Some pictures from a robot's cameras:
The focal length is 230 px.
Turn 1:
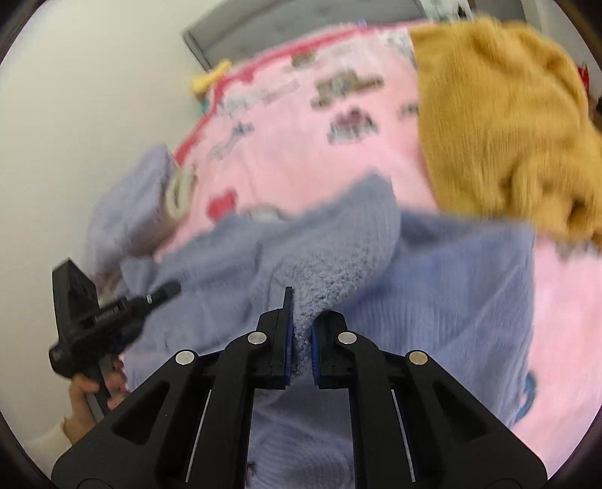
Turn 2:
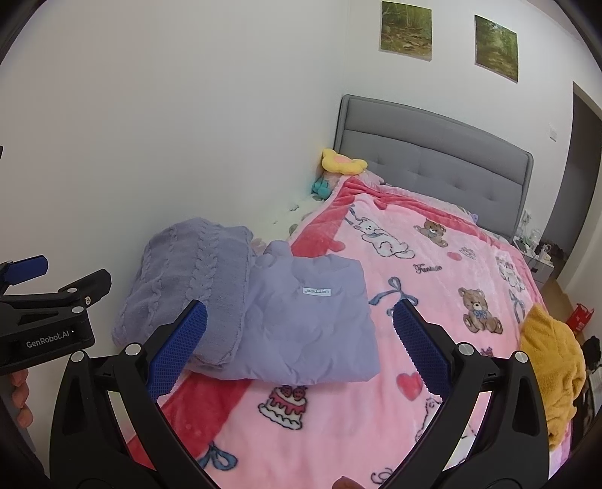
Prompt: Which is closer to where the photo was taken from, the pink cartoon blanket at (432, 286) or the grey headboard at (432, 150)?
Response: The pink cartoon blanket sits closer.

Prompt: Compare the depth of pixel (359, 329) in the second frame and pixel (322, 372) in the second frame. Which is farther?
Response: Pixel (359, 329) in the second frame is further.

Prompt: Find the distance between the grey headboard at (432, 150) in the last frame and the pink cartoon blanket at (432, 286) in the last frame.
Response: I get 39 inches.

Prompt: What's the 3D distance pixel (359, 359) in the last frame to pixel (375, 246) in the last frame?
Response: Roughly 22 inches.

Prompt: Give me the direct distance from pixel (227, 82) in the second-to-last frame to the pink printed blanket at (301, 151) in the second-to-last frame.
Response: That's roughly 38 inches.

